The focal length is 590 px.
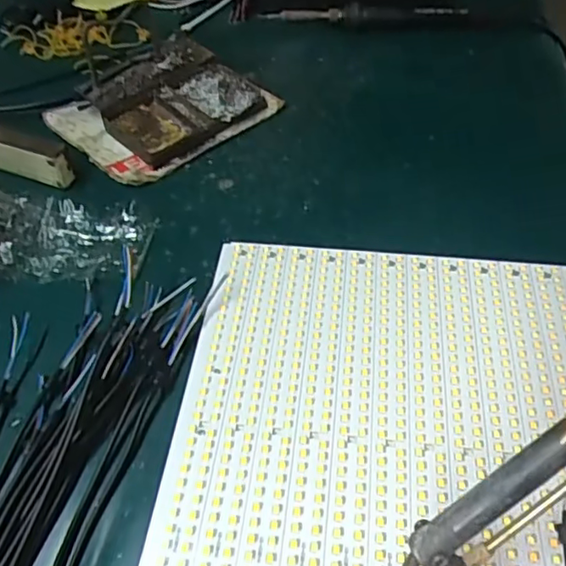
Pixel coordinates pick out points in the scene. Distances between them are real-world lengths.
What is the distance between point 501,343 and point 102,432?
210mm

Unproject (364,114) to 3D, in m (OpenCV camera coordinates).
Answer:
(0.064, -0.132, 0.464)

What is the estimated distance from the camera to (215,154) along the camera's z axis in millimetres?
429

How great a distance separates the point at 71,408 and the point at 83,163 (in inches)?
7.82

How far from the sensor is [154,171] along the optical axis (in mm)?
414

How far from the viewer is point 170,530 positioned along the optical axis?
0.847 ft

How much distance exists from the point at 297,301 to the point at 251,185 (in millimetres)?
111

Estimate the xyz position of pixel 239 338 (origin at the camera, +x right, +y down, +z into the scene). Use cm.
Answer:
(-2.3, 3.0, 32.3)

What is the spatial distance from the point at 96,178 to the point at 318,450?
25.1cm

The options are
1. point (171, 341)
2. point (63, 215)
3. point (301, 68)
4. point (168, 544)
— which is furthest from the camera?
point (301, 68)

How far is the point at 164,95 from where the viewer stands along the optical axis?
45.5 cm

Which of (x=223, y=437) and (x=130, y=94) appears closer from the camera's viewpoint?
(x=223, y=437)

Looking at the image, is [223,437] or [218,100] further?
[218,100]

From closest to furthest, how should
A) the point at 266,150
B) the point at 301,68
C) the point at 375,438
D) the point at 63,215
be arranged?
1. the point at 375,438
2. the point at 63,215
3. the point at 266,150
4. the point at 301,68

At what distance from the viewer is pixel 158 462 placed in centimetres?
28.5

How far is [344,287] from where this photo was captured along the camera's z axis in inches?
13.58

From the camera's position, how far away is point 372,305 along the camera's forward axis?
33.6cm

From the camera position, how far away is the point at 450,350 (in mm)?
315

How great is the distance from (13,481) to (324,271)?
0.195 metres

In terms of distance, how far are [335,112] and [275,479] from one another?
302 millimetres

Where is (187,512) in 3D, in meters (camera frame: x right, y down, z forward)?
(-0.042, 0.101, 0.263)

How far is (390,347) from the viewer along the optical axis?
31.8 centimetres

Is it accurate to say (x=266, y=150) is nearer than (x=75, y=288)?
No
